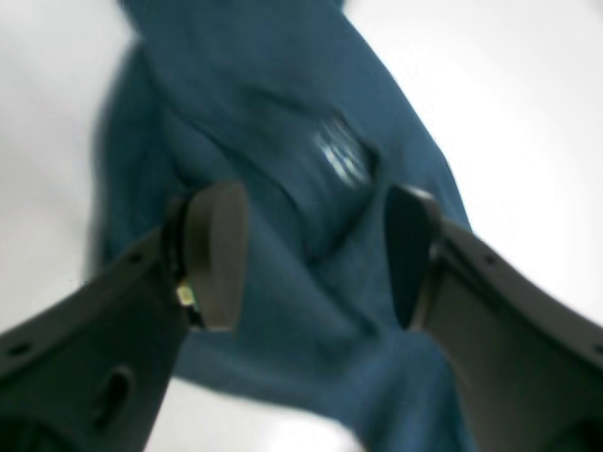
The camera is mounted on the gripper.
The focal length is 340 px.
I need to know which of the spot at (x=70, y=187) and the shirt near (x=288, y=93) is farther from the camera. shirt near (x=288, y=93)
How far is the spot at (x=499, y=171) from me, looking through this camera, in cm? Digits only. 33.7
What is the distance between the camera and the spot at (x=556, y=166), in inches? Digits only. 14.4
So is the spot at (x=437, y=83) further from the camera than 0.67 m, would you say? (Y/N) N
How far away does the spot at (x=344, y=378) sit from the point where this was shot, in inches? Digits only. 9.5
